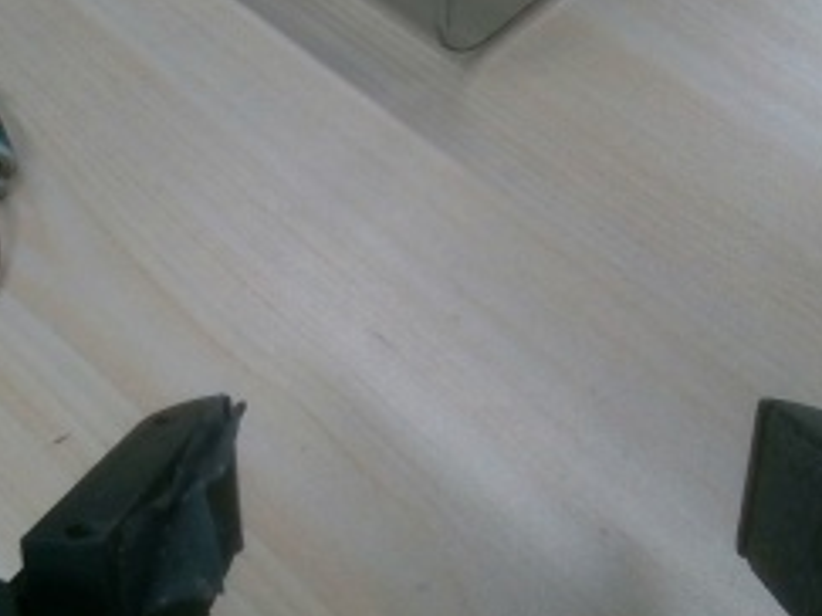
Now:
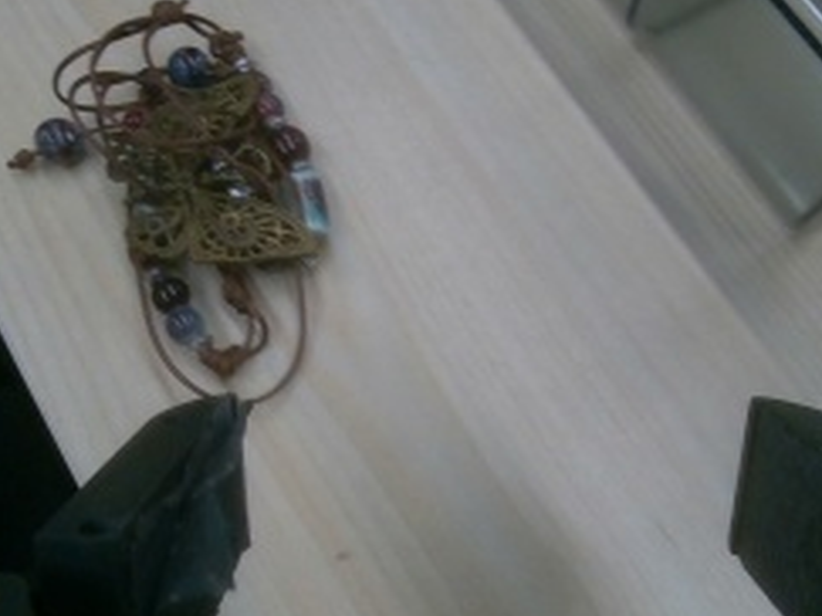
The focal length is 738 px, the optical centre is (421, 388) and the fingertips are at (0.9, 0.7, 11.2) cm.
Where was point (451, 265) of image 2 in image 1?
[140, 161]
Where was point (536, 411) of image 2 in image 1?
[239, 265]
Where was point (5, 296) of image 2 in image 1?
out of view
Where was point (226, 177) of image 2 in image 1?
out of view
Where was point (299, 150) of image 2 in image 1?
out of view
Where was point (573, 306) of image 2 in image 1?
[263, 168]
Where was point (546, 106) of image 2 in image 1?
[216, 15]
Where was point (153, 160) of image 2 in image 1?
out of view
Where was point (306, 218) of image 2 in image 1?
out of view
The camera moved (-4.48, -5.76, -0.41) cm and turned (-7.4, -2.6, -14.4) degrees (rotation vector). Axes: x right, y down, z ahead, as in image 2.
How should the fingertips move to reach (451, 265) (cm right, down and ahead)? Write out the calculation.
In image 1: (140, 161)
Lens distortion: small
Without the rotation = (140, 161) rotated by (7.4, 2.6, 14.4) degrees = (243, -6)
Disparity in y = -6 - 265 = -271 px
Pixels from centre = -6 - 388 = -394 px
Depth = (focal length * move down - pixels from centre * move ahead) / disparity = (738 * (-5.76) - (-394) * (-0.41)) / (-271) = (-4250.88 - 161.54) / (-271) = -4412.42 / (-271) = 16.3 cm
Right of the camera = (x - centre x) * depth / focal length = (451 - 421) * 16.3 / 738 = 0.7 cm
Down from the camera = (y - centre y) * depth / focal length = (265 - 388) * 16.3 / 738 = -2.7 cm
Offset = (right, down, depth) - fingertips = (0.7, -2.7, 16.3) - (0.9, 0.7, 11.2) = (-0.2, -3.4, 5.1) cm
Between the fingers? no
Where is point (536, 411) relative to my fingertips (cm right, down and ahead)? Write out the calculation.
In image 1: (239, 265)
Lens distortion: small
Without the rotation = (239, 265) rotated by (7.4, 2.6, 14.4) degrees = (317, 128)
Disparity in y = 128 - 411 = -283 px
Pixels from centre = 128 - 388 = -260 px
Depth = (focal length * move down - pixels from centre * move ahead) / disparity = (738 * (-5.76) - (-260) * (-0.41)) / (-283) = (-4250.88 - 106.6) / (-283) = -4357.48 / (-283) = 15.4 cm
Right of the camera = (x - centre x) * depth / focal length = (536 - 421) * 15.4 / 738 = 2.4 cm
Down from the camera = (y - centre y) * depth / focal length = (411 - 388) * 15.4 / 738 = 0.5 cm
Offset = (right, down, depth) - fingertips = (2.4, 0.5, 15.4) - (0.9, 0.7, 11.2) = (1.5, -0.2, 4.2) cm
Between the fingers? no
